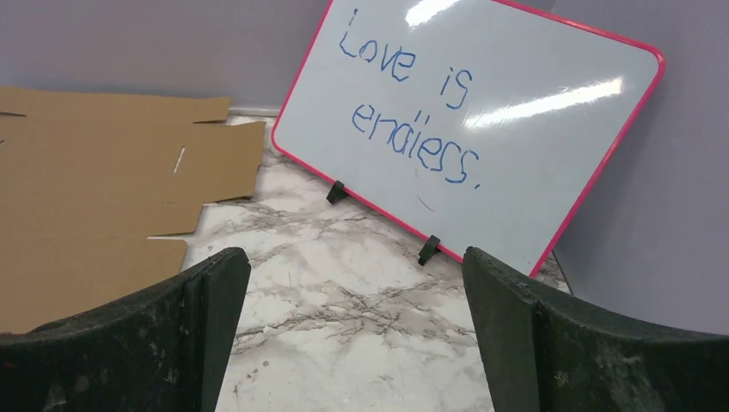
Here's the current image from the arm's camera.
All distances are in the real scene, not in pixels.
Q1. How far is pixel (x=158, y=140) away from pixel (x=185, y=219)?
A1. 0.183 m.

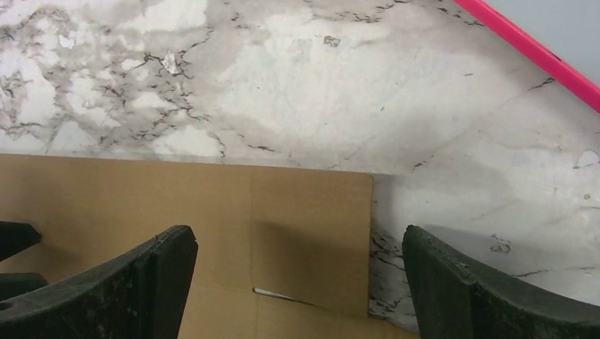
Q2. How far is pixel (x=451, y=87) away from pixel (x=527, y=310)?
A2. 0.100 m.

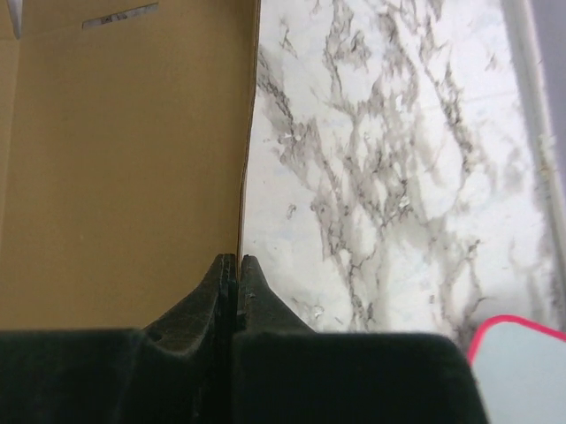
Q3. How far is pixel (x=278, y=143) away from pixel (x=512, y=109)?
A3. 0.236 m.

